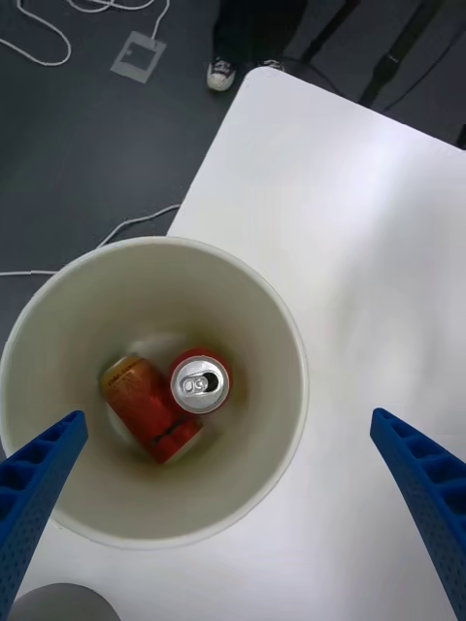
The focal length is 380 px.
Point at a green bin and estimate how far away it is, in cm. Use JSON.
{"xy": [278, 331], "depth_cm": 30.0}
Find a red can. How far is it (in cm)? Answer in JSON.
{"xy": [202, 384], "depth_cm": 34.7}
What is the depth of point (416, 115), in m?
1.658
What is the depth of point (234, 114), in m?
0.622
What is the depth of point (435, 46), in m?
1.779
